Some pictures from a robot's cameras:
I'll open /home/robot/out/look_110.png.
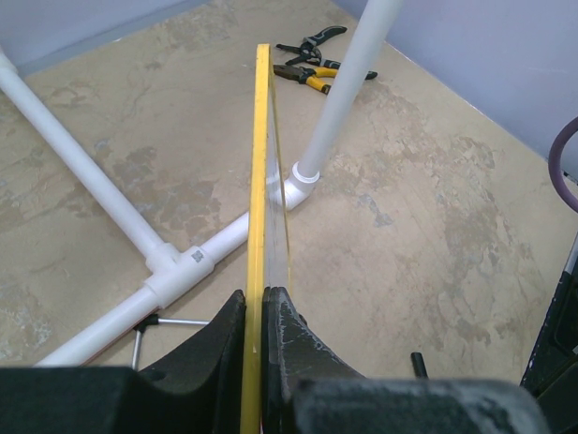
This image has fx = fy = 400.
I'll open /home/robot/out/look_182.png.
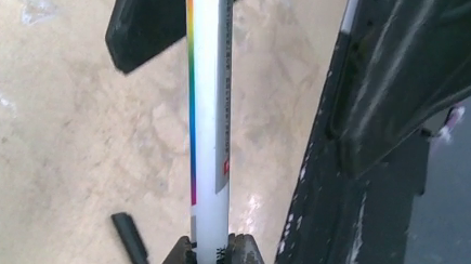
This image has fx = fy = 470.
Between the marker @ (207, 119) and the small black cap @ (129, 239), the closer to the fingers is the marker.
